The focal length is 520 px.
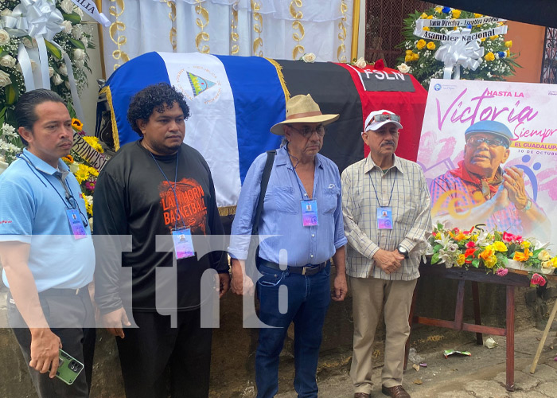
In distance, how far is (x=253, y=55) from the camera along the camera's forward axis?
4.83 meters

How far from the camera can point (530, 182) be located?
3697mm

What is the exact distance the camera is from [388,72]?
4.60 m

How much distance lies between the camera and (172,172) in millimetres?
2486

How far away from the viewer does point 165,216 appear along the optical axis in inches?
95.1

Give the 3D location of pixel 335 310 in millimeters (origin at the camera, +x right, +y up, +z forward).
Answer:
(412, -810, 3801)

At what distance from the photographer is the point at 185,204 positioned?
98.0 inches

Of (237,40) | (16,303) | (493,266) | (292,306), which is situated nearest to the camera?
(16,303)

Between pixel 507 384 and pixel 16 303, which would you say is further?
pixel 507 384

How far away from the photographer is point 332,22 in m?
5.11

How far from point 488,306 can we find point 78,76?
3789mm

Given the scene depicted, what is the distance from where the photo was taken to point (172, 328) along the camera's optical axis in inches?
98.8

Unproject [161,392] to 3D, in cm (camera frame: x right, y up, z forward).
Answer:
(-59, -96, 262)

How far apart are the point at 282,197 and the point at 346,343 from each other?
1.63m

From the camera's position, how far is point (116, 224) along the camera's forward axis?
7.79 feet

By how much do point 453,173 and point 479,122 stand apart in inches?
16.5

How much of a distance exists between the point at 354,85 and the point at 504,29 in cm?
147

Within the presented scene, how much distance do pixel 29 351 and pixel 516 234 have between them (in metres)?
3.11

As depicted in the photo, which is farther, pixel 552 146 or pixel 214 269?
pixel 552 146

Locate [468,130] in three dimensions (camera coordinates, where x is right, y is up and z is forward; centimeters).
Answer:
(138, 50, 381)

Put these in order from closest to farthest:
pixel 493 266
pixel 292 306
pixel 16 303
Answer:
1. pixel 16 303
2. pixel 292 306
3. pixel 493 266

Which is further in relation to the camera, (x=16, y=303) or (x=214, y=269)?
(x=214, y=269)

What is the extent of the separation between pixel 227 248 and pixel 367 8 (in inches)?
143
